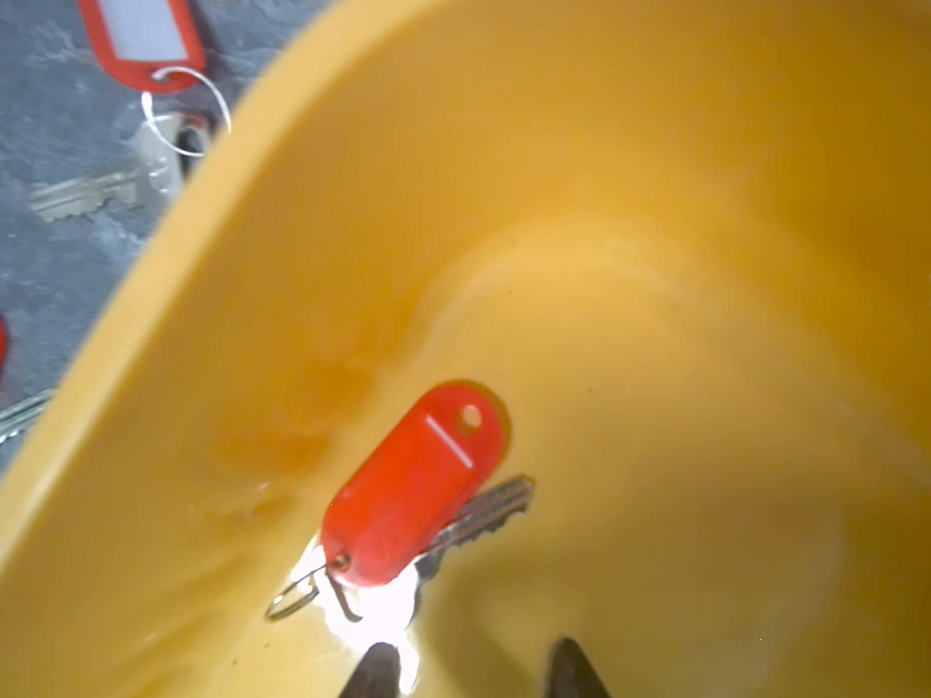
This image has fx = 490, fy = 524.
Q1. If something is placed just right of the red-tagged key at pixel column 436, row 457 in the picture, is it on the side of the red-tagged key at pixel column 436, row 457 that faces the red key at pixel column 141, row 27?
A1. No

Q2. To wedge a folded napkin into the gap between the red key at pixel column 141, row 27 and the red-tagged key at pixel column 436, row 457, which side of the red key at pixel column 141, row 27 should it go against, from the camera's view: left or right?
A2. Right

